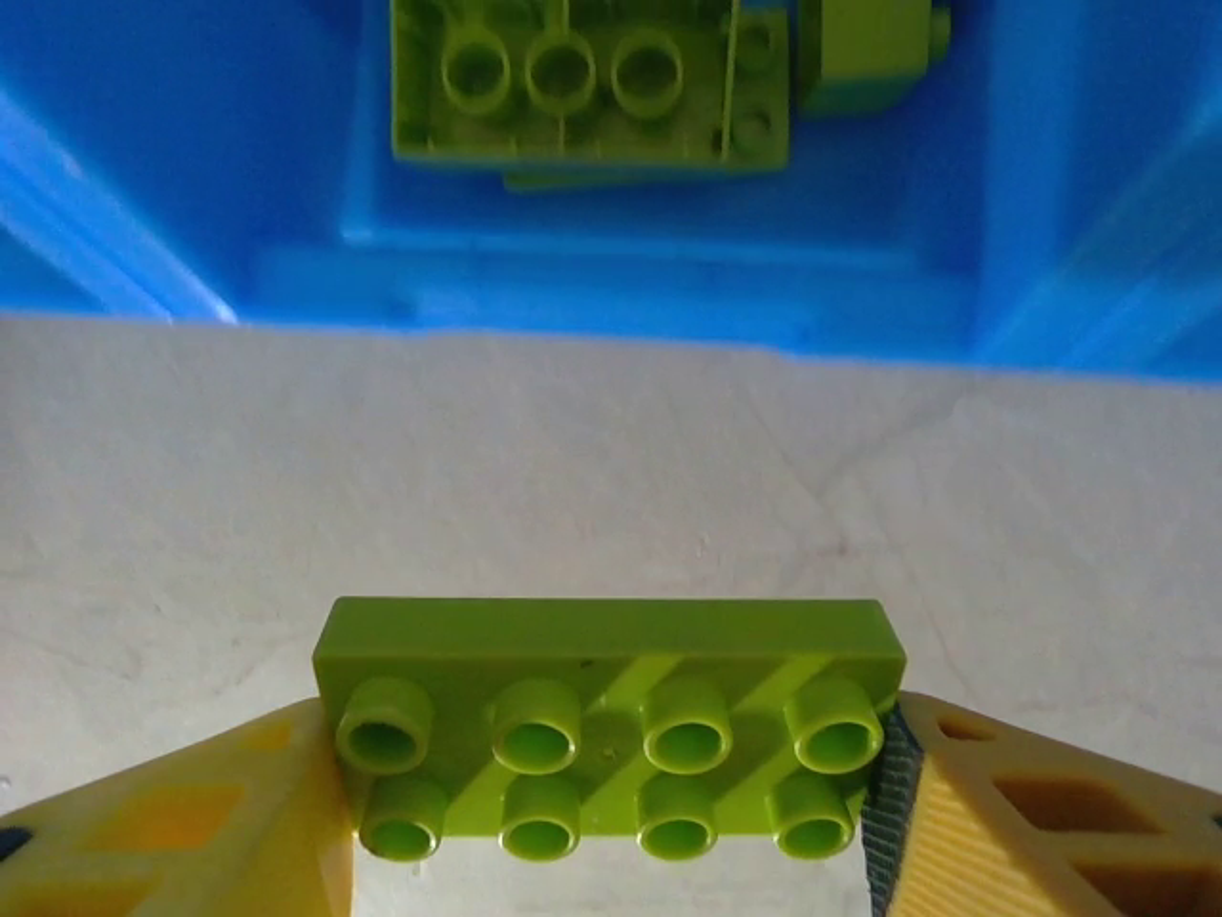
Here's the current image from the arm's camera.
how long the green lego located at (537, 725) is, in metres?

0.058 m

